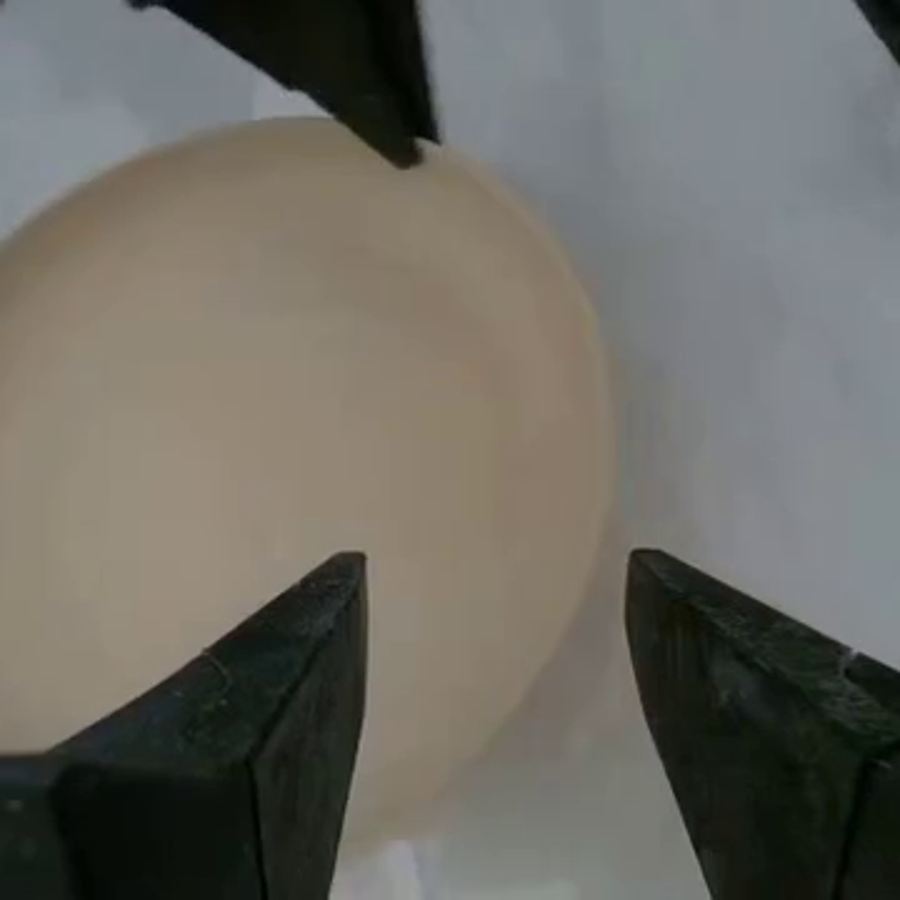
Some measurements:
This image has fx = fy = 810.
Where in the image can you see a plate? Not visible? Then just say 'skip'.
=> (221, 451)
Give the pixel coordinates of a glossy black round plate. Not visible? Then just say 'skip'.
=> skip
